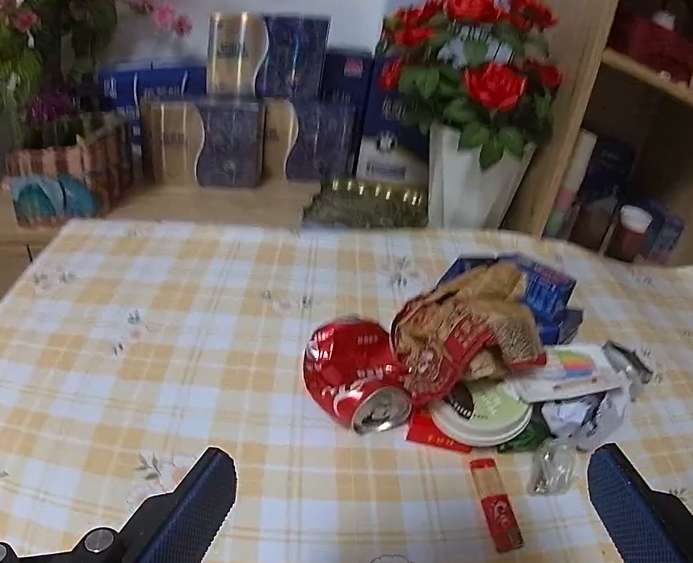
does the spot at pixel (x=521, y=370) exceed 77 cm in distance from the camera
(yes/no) No.
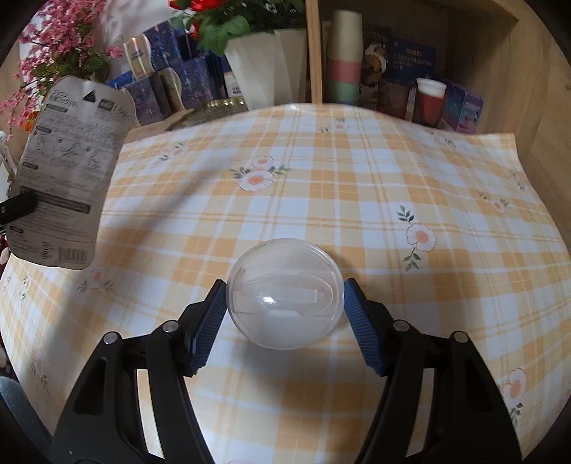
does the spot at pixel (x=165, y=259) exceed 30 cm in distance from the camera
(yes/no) No.
